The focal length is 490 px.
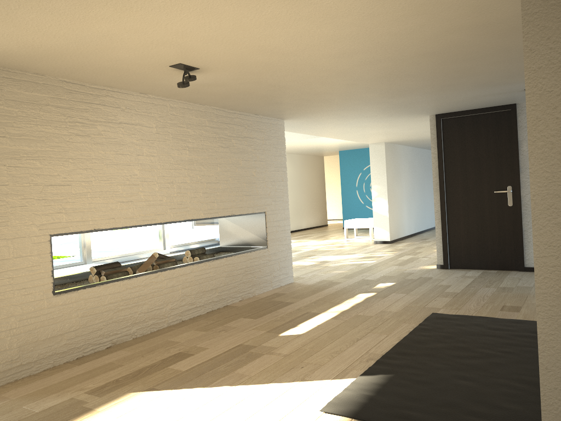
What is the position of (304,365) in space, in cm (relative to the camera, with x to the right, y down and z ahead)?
(15, 99, 299)

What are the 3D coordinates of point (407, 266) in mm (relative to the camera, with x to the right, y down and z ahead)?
(1720, 835, 6559)

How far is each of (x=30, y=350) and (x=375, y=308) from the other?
273 cm

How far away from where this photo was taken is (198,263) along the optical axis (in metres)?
4.48

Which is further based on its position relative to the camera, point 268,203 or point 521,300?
point 268,203

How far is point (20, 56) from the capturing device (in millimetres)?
2834

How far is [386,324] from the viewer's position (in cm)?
378

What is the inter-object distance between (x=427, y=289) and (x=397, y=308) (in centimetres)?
89

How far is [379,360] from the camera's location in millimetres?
2961

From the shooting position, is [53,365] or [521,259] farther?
[521,259]

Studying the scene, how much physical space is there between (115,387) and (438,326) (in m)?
2.28

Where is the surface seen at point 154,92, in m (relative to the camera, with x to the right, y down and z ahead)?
(-1.04, -0.91, 3.98)

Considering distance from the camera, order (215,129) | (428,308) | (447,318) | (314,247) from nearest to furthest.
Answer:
(447,318) → (428,308) → (215,129) → (314,247)

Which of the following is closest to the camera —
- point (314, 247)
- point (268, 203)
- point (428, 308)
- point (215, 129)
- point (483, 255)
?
point (428, 308)

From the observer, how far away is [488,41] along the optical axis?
10.2ft

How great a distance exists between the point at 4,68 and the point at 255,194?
108 inches

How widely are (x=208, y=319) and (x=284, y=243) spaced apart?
1679mm

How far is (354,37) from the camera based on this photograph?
2844 millimetres

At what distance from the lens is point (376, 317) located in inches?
159

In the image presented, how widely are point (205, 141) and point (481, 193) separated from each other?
11.3ft

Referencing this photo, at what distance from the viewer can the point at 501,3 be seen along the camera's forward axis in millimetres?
2442

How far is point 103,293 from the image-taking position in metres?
3.58

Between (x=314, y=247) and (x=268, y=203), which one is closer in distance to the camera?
(x=268, y=203)
